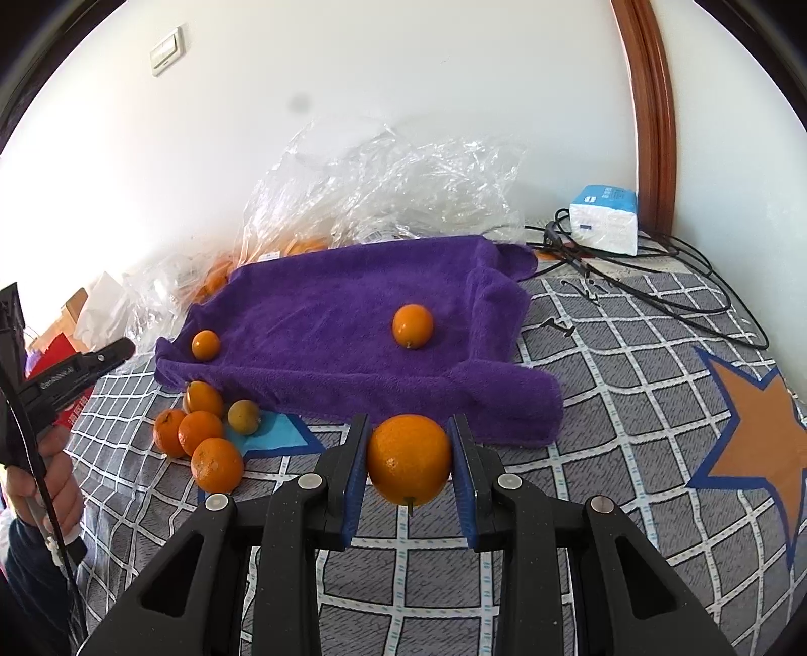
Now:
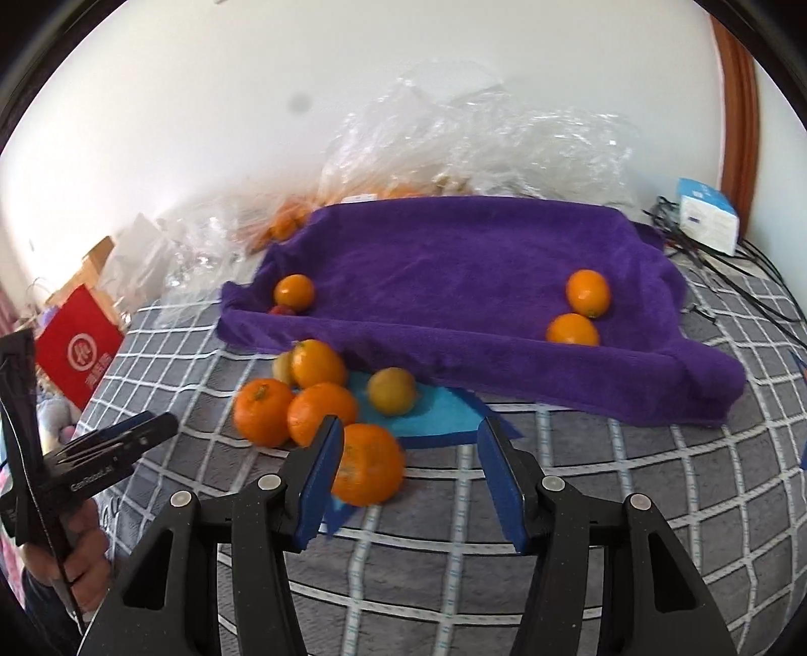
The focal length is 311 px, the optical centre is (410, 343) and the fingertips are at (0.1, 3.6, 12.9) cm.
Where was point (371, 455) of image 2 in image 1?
[213, 458]
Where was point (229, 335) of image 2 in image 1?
[162, 379]
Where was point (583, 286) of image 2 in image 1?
[402, 320]
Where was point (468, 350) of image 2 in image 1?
[284, 385]
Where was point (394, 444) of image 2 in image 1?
[236, 453]
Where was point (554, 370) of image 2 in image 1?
[349, 398]
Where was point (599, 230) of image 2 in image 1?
[462, 259]
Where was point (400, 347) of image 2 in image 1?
[248, 385]
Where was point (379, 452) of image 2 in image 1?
[218, 456]
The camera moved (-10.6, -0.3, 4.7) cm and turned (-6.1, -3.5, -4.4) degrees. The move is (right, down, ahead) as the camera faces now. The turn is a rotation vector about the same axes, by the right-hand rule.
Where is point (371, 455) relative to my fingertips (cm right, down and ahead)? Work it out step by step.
In image 1: (213, 458)
Lens distortion: too large to triangulate
Estimated depth: about 13.1 cm
Right of the camera: about -1.7 cm
Down from the camera: about 5.0 cm
From the fingertips = (right, down, depth) - fingertips = (-1.7, 5.0, 13.1) - (0.1, 3.6, 12.9) = (-1.8, 1.4, 0.2) cm
Between the fingers? maybe
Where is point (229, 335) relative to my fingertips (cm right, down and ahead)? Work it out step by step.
In image 1: (162, 379)
Lens distortion: too large to triangulate
Estimated depth: about 23.8 cm
Right of the camera: about -15.8 cm
Down from the camera: about -0.7 cm
From the fingertips = (right, down, depth) - fingertips = (-15.8, -0.7, 23.8) - (0.1, 3.6, 12.9) = (-15.9, -4.3, 10.9) cm
Between the fingers? no
